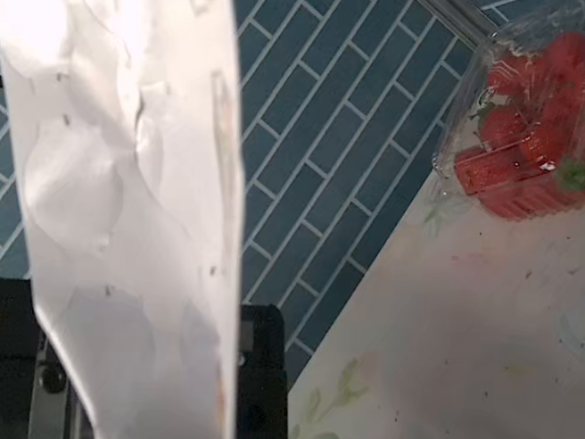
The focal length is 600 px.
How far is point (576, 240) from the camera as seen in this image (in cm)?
53.6

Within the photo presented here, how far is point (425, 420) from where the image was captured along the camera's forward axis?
0.557 metres

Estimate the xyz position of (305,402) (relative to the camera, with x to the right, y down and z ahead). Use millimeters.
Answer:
(8, 187, 718)

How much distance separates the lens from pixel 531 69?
59.2cm

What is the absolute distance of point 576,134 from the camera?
1.697 feet

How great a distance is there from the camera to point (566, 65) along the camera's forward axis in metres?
0.559

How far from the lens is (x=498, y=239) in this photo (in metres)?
0.614

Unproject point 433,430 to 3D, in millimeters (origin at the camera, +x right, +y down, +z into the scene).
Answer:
(110, 157, 544)

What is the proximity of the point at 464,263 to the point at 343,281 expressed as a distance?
0.230 m

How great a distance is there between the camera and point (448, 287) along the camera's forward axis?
63.3cm

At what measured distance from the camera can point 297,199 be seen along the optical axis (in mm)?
800

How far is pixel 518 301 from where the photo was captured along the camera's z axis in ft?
1.800

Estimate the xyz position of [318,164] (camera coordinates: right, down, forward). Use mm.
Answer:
(30, -70, 802)
